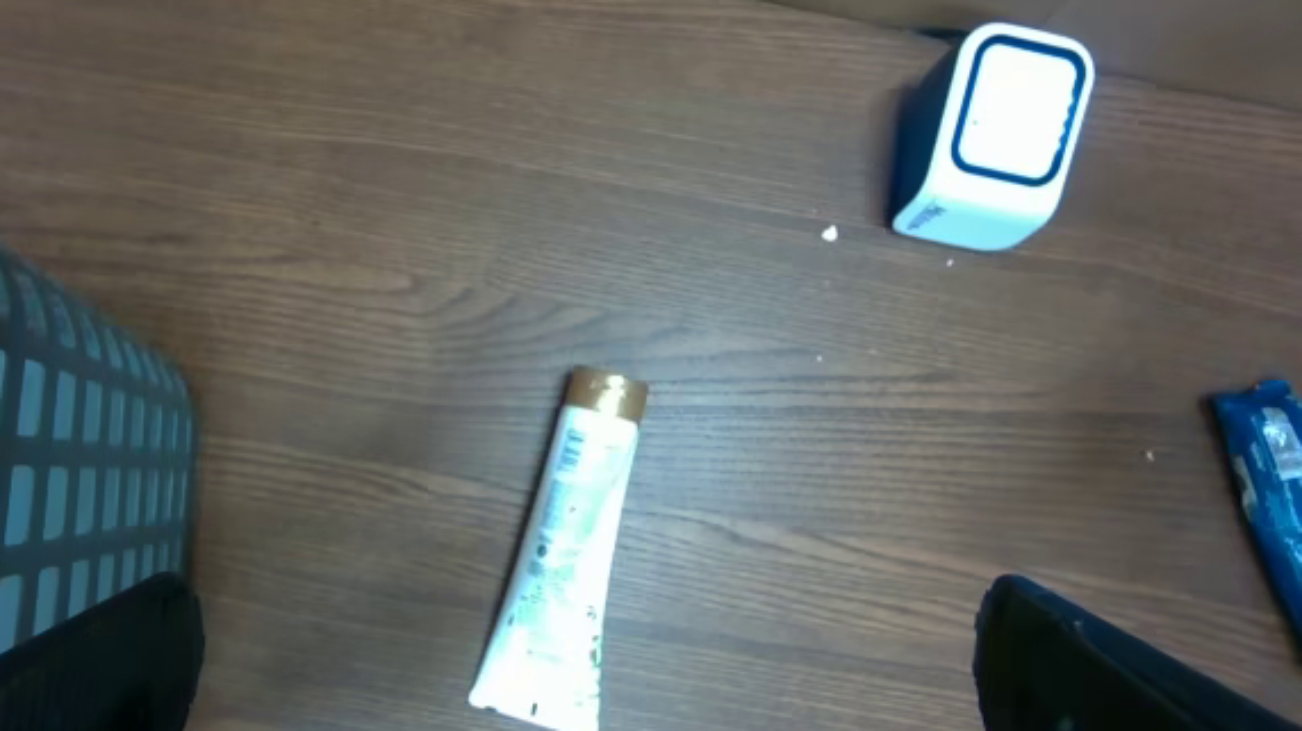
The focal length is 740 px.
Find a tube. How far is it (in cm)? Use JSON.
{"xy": [536, 684], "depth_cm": 43.3}
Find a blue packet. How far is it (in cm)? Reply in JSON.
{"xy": [1259, 413], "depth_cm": 49.2}
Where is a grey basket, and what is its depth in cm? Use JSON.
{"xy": [19, 413], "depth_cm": 24.1}
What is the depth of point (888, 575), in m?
0.48
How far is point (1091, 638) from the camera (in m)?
0.07
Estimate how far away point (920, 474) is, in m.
0.49
